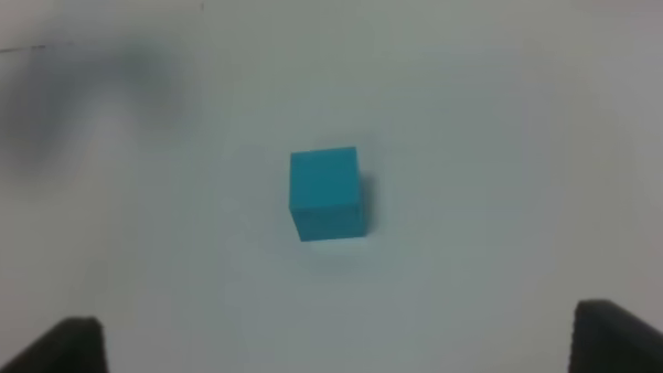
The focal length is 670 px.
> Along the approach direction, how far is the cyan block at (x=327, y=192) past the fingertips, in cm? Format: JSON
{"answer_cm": 25.2}
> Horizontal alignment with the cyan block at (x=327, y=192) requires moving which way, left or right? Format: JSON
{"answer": "right"}
